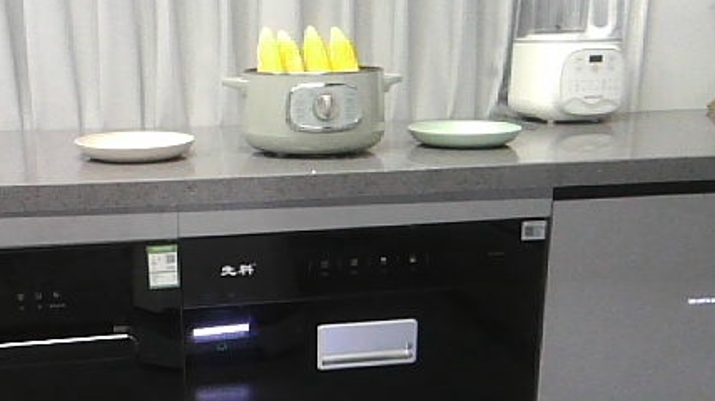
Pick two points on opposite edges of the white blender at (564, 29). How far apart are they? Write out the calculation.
Real size ~ 22.3 cm
Endpoints: (513, 29), (621, 31)
Size in the image = sqrt((621 - 513)**2 + (31 - 29)**2) = 108 px
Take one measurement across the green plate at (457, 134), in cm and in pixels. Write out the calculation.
Real size ~ 18.2 cm
Endpoints: (410, 134), (518, 134)
Size in the image = 518 - 410 = 108 px
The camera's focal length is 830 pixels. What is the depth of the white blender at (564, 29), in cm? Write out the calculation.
Distance = focal length * real size / size in the image = 830 * 22.3 / 108 = 171.4 cm
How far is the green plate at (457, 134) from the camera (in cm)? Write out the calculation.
Distance = focal length * real size / size in the image = 830 * 18.2 / 108 = 139.9 cm
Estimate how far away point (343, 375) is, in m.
1.316
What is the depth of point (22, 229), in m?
1.162
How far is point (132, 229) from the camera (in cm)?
119.0
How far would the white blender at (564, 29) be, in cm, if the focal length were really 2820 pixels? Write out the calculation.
Distance = focal length * real size / size in the image = 2820 * 22.3 / 108 = 582.3 cm
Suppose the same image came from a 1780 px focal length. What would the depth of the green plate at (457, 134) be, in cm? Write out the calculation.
Distance = focal length * real size / size in the image = 1780 * 18.2 / 108 = 300.0 cm
